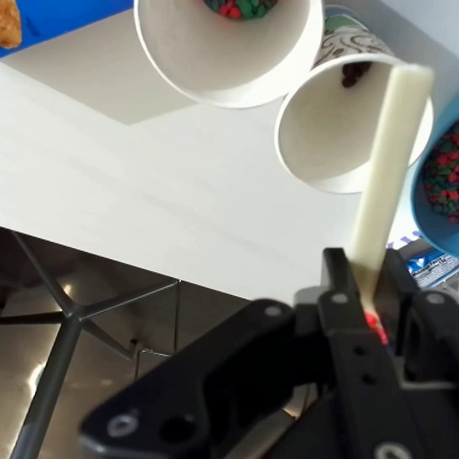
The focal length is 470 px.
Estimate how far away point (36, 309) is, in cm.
172.5
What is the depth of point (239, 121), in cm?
38.2
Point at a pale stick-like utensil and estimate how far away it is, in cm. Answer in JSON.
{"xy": [410, 77], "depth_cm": 12.4}
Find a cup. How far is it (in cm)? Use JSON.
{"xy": [234, 62], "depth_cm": 27.6}
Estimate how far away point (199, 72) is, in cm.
25.6
